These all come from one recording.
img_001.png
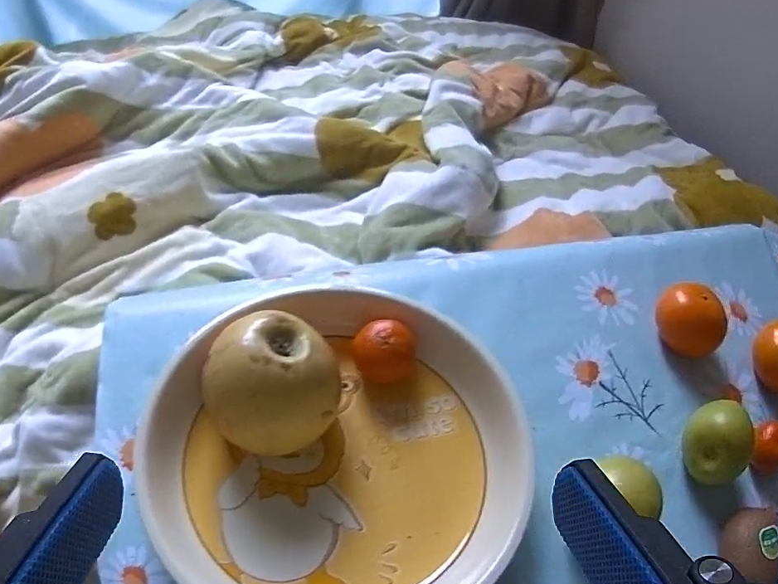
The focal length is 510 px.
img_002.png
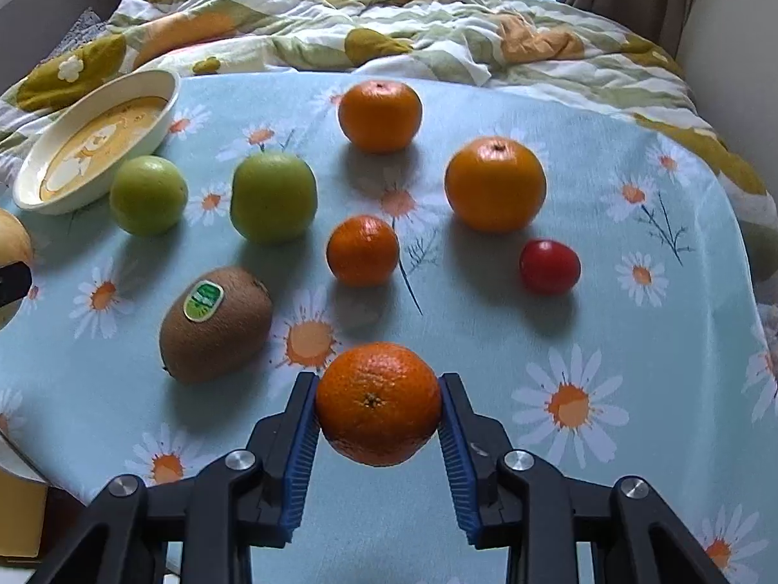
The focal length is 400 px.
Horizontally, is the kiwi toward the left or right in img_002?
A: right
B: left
B
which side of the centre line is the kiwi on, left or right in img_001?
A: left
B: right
B
